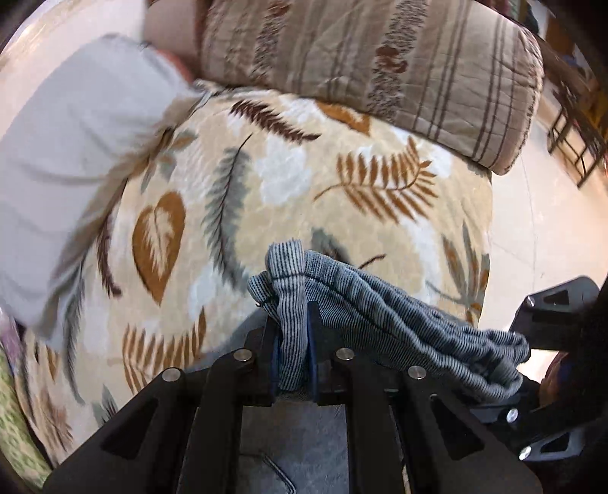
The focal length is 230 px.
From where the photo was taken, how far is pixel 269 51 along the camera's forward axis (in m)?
0.35

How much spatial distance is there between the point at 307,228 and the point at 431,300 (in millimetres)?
162

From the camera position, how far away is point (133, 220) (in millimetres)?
319

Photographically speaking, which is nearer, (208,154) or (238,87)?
(208,154)

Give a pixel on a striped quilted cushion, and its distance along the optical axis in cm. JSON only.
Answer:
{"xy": [380, 64], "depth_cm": 27.3}

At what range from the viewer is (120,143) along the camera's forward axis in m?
0.29

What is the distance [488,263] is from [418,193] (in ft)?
0.45

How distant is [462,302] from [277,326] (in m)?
0.23

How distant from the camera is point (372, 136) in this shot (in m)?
0.31

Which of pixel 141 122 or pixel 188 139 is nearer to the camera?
pixel 141 122

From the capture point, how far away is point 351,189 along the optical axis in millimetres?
281

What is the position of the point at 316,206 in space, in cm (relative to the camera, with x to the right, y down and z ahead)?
(2.9, -5.2, 28.0)

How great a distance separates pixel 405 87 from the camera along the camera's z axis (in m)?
0.27

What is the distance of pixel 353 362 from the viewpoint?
7.0cm

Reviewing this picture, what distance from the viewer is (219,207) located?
306 millimetres

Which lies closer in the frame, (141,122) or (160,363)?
(160,363)

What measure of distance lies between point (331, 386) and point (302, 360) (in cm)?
2.6

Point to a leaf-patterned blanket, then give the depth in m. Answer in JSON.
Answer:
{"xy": [288, 178], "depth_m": 0.304}

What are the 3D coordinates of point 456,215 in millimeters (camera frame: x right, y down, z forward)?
(212, -43, 246)
